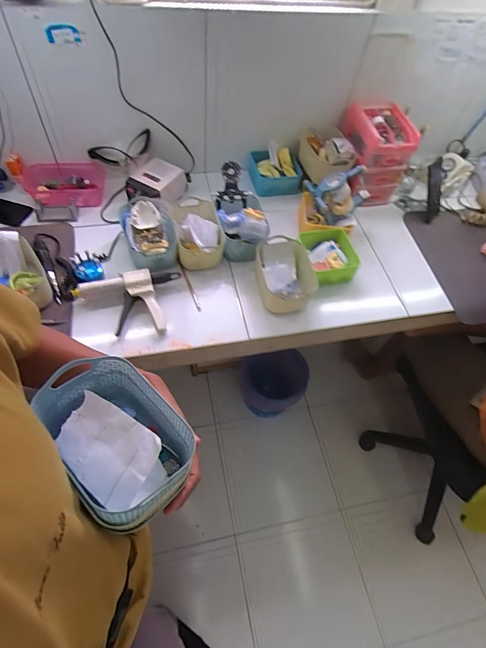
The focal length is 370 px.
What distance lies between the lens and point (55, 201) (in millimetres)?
955

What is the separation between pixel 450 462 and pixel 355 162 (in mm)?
1124

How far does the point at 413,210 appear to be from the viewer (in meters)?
1.125

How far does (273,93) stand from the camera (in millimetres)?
1068

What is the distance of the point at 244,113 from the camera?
1.191m

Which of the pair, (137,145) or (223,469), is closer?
(137,145)

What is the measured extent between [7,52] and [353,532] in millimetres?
1681

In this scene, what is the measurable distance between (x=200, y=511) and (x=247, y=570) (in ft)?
0.792

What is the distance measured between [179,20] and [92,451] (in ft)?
3.042

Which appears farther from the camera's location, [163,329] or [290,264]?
[290,264]

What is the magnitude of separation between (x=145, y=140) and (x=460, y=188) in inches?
37.79

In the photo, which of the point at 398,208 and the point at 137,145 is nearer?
the point at 137,145

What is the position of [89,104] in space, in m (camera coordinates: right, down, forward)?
(-0.385, -0.549, 0.927)

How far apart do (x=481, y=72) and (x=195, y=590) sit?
1749mm

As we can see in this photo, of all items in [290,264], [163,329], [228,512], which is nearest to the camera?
[163,329]

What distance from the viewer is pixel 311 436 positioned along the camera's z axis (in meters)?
1.510

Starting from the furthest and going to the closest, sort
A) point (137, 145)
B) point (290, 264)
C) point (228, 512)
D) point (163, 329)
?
1. point (228, 512)
2. point (137, 145)
3. point (290, 264)
4. point (163, 329)

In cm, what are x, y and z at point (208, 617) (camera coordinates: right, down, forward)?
(-10.6, 91.4, 115.4)

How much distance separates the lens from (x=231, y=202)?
943 mm

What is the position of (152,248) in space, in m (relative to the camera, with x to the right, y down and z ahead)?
(-0.205, -0.172, 0.838)

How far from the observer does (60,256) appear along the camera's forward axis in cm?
89.3

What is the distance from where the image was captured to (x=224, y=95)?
111.1cm

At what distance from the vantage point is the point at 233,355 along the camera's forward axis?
33.81 inches
